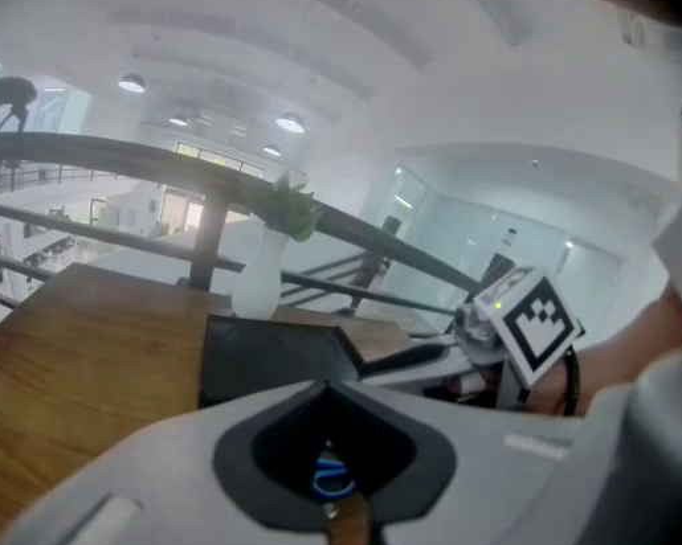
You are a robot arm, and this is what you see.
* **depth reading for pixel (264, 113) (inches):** 183
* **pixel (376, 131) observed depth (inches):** 117
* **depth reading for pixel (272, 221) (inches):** 13
